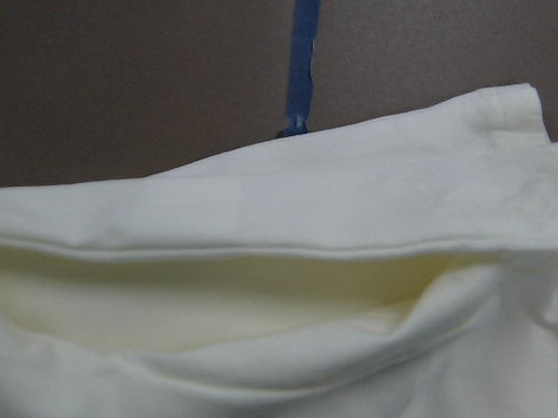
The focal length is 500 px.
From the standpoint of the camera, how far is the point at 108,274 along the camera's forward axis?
0.554 feet

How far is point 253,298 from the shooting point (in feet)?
0.575

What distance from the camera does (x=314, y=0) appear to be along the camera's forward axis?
0.659 ft

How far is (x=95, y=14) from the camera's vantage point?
0.191m

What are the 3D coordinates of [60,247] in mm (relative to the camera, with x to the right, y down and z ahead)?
(-72, 13, 164)

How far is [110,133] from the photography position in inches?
7.38

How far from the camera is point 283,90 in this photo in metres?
0.196

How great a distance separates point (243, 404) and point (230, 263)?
4.5cm

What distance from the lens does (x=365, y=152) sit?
0.190 metres

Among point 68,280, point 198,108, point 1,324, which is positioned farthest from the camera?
point 198,108

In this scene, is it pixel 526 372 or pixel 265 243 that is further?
pixel 526 372

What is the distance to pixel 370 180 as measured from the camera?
0.178m

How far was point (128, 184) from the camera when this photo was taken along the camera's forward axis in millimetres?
176

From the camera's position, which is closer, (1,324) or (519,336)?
(1,324)

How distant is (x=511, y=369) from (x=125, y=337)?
0.136m

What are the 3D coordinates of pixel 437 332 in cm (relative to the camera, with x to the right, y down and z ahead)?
(5.2, 4.0, 16.7)

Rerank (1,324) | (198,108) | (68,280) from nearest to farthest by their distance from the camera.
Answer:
(1,324), (68,280), (198,108)

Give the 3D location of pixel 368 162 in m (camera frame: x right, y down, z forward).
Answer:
(0.033, -0.017, 0.186)

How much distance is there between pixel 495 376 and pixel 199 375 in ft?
0.346

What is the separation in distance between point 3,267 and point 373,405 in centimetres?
13.3

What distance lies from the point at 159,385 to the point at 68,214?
0.067 metres

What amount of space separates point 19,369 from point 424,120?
160mm

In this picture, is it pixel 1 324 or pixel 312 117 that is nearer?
pixel 1 324
